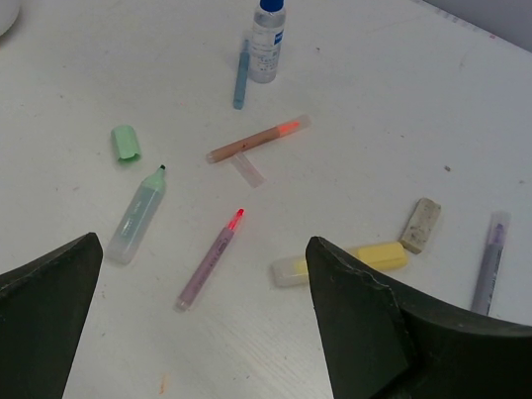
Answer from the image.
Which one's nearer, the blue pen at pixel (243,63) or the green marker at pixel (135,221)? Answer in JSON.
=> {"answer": "green marker"}
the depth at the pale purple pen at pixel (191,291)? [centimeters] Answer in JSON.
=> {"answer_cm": 32.7}
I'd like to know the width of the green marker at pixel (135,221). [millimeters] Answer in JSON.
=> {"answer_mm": 24}
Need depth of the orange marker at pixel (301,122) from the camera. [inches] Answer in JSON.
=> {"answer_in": 16.4}
